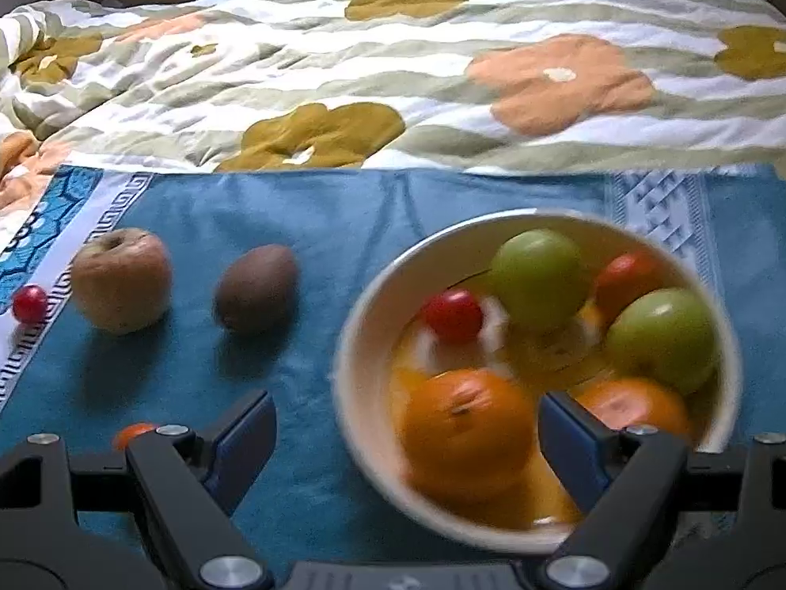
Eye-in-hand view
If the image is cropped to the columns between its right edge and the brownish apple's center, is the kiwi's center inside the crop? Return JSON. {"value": "yes"}
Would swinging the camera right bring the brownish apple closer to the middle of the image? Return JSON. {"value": "no"}
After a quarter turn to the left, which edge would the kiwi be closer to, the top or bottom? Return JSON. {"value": "bottom"}
